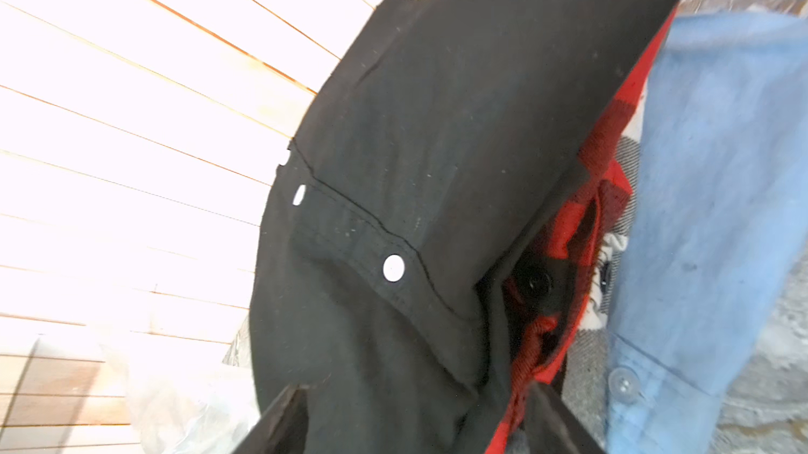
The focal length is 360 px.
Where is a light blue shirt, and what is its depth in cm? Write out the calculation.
Pixel: (760, 86)
Endpoints: (607, 437), (791, 16)
Apparent size = sqrt((791 - 607)^2 + (437 - 16)^2) = 459 px
Physical size: about 18.5 cm
Depth = focal length * physical size / apparent size = 360 * 18.5 / 459 = 14.5 cm
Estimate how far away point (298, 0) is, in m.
0.387
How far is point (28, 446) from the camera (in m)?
0.549
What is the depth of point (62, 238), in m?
0.430
